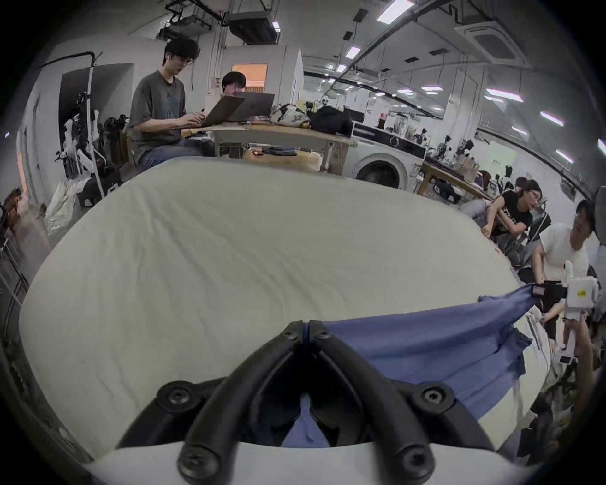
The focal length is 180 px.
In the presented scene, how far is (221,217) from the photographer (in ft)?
1.343

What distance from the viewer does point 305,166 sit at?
1332 millimetres

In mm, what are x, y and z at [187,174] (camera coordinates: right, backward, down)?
(-470, -598, -277)

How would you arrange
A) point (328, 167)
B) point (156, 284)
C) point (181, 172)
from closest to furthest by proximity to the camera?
point (156, 284) → point (181, 172) → point (328, 167)

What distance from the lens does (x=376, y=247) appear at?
16.99 inches

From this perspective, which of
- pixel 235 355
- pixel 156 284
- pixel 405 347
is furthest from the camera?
pixel 156 284

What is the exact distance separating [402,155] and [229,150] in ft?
4.303

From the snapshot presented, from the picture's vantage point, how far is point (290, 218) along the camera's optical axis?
0.462 m

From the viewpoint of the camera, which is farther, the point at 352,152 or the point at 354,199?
the point at 352,152

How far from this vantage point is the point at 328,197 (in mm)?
615

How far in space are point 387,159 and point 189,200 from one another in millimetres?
1176

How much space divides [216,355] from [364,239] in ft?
1.329

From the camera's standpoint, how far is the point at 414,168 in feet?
3.518

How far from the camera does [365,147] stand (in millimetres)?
1013

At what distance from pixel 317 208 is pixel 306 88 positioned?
762.8 centimetres

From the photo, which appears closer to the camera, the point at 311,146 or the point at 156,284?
the point at 156,284

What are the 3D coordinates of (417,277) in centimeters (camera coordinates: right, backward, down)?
(26.9, -36.6, 8.2)

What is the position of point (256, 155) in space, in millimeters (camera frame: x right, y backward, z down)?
(-406, -1417, -760)

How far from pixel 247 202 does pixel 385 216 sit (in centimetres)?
45.3

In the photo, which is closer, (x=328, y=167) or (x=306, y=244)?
(x=306, y=244)

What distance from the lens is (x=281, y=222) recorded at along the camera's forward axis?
1.447 ft

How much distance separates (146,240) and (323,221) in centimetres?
44.4

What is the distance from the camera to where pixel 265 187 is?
1.936 feet
